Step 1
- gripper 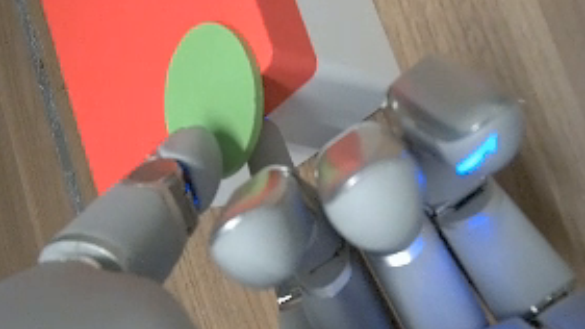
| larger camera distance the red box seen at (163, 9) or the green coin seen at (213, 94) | The red box |
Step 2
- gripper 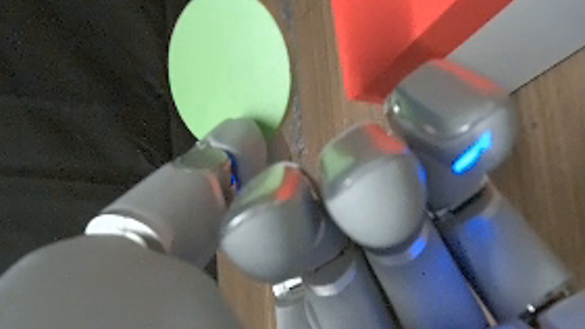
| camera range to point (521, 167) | 22 centimeters |
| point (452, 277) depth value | 9 centimeters |
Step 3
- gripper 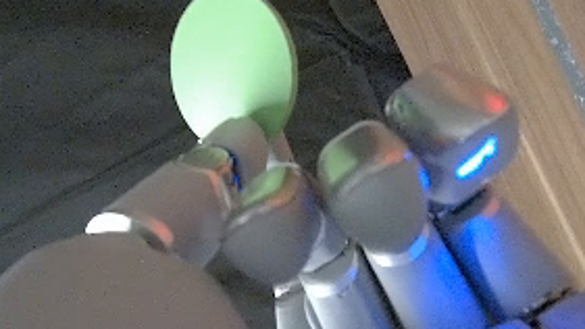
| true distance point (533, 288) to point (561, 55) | 32 centimeters |
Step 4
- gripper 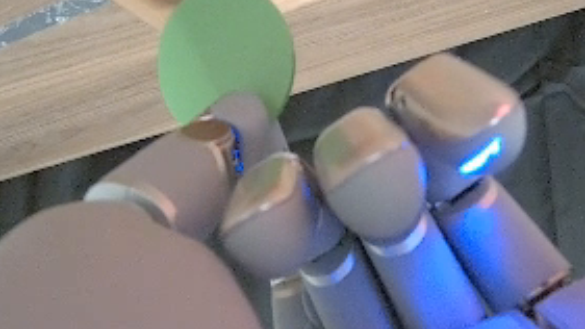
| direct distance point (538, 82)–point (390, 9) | 20 centimeters |
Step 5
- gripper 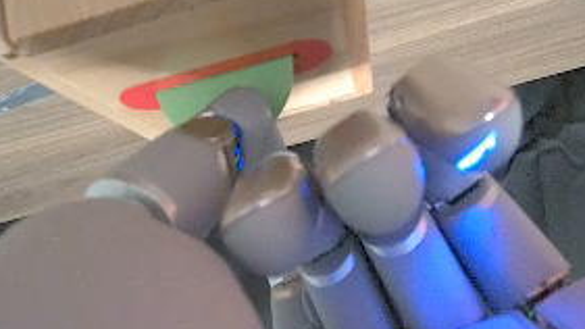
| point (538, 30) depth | 38 centimeters |
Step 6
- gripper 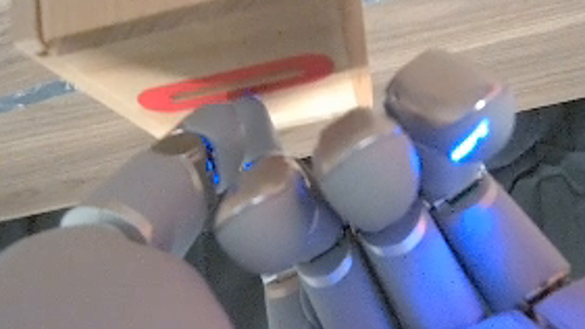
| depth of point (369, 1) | 29 centimeters |
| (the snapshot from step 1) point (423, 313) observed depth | 9 centimeters |
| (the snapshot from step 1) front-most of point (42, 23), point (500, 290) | Point (500, 290) |
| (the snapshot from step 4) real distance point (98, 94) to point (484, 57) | 40 centimeters |
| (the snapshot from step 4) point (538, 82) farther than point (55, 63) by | 10 centimeters |
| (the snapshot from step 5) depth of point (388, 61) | 39 centimeters |
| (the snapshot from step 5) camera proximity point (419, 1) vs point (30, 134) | Point (419, 1) |
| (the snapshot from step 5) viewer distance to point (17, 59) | 12 centimeters |
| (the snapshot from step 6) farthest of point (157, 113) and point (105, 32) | Point (157, 113) |
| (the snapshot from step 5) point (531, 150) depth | 50 centimeters |
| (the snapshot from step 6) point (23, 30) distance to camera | 13 centimeters |
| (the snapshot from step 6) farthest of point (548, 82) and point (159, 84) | Point (548, 82) |
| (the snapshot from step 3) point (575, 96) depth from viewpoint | 35 centimeters |
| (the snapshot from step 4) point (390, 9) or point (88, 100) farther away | Point (88, 100) |
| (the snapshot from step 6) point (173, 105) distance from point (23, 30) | 5 centimeters |
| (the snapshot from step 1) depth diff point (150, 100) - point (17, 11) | -27 centimeters |
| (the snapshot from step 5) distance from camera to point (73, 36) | 12 centimeters |
